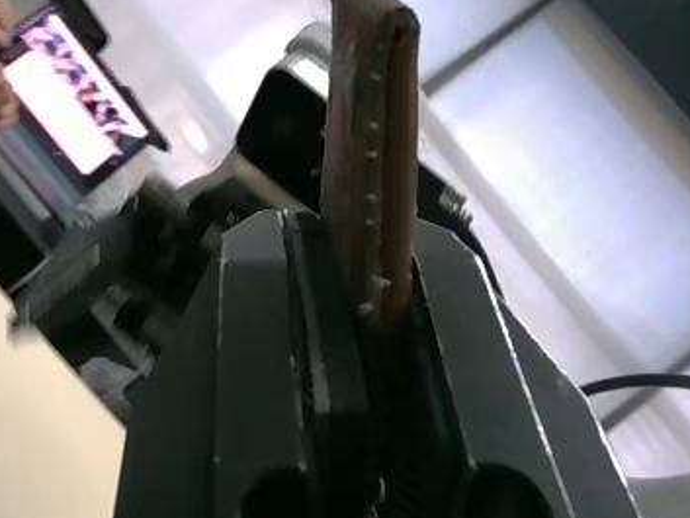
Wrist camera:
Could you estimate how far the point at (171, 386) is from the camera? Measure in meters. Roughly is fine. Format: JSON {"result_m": 0.06}
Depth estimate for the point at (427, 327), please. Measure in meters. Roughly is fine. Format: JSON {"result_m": 0.07}
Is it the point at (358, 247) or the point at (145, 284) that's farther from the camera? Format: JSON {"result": "point at (145, 284)"}
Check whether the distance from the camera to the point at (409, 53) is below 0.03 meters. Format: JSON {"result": false}
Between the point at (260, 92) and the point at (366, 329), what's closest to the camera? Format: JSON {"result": "point at (366, 329)"}
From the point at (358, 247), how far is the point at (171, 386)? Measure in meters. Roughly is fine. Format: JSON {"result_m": 0.02}
